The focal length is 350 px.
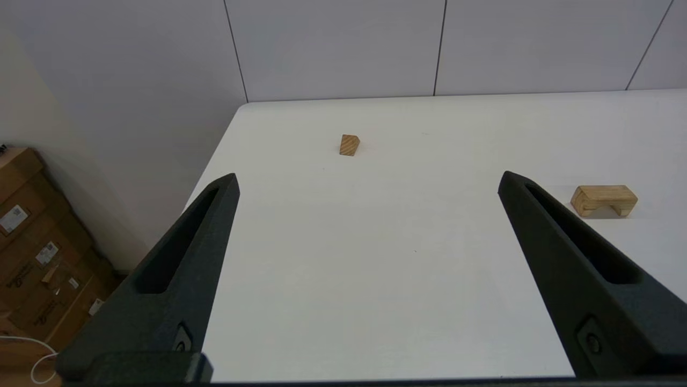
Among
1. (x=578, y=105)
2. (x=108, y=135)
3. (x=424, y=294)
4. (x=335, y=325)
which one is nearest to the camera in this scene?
(x=335, y=325)

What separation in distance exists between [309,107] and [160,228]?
2.032 ft

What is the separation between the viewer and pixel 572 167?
20.88 inches

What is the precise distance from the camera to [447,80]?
714 millimetres

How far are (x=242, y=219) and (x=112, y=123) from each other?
0.538 m

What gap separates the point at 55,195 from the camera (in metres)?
0.974

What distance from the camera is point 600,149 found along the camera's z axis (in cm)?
56.7

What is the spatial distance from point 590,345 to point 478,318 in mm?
291

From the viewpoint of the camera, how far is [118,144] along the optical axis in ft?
2.665

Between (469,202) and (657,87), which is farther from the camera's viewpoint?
(657,87)

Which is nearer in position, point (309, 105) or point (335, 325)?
point (335, 325)

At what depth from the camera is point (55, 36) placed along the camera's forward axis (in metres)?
0.653

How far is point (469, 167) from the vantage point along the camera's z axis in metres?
0.538

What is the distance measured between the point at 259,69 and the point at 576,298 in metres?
0.719

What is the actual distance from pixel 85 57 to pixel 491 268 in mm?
822

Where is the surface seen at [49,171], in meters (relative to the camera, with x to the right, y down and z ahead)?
(-0.831, -0.075, 0.950)

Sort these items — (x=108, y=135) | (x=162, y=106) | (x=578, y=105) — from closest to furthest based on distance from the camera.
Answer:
1. (x=578, y=105)
2. (x=162, y=106)
3. (x=108, y=135)

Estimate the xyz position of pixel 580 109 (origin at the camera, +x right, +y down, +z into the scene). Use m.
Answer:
(0.454, -0.173, 0.671)

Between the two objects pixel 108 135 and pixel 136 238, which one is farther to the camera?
pixel 136 238

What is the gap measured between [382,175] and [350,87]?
11.05 inches

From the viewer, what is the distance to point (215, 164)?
56.3 centimetres

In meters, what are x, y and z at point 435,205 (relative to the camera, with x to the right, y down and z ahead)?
(0.119, 0.009, 0.475)

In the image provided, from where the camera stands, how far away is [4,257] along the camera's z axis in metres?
0.830
